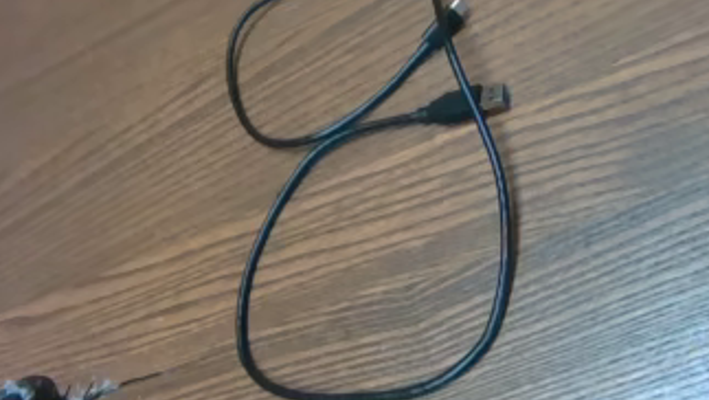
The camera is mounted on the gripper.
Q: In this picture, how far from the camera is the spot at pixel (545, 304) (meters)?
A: 0.293 meters
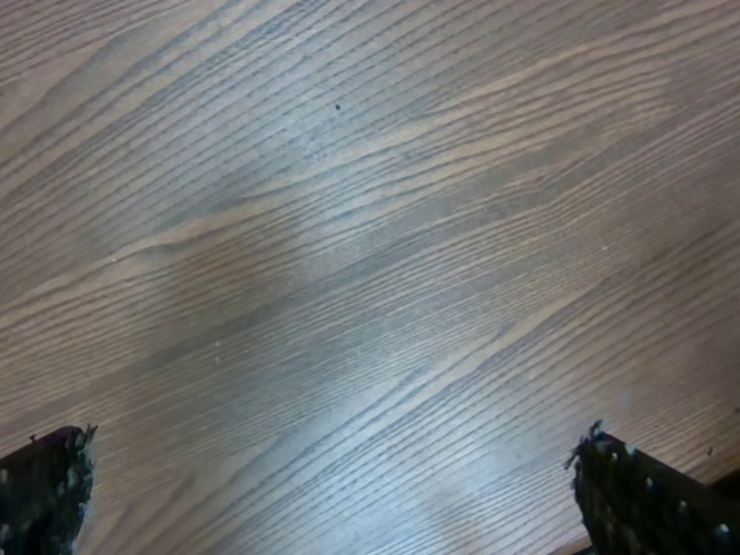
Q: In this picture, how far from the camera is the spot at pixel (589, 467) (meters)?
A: 0.093 meters
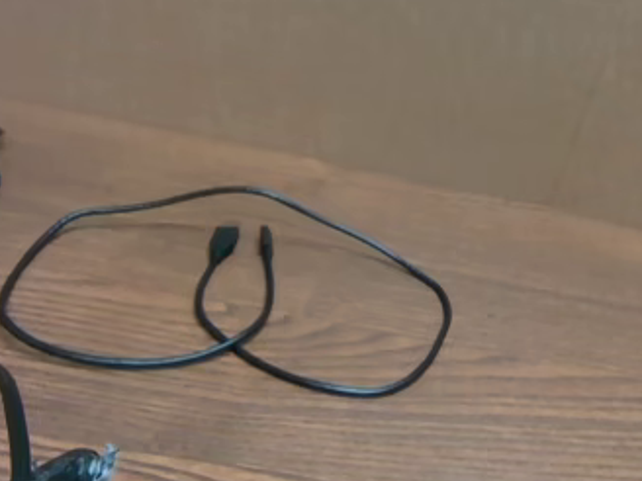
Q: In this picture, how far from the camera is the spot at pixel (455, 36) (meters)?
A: 0.546 meters
